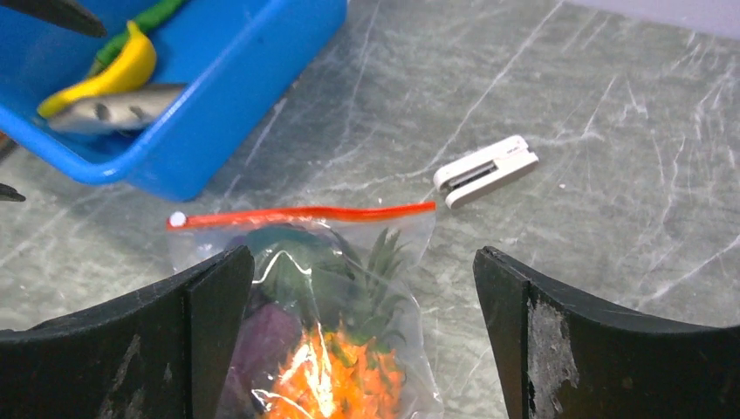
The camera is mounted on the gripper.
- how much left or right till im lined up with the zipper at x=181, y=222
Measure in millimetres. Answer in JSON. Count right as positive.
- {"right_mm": -187}
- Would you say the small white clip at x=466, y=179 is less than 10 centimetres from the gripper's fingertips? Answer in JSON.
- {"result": false}
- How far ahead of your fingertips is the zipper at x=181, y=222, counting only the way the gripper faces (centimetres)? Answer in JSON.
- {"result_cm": 14.5}
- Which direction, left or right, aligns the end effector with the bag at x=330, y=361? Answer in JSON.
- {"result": "left"}
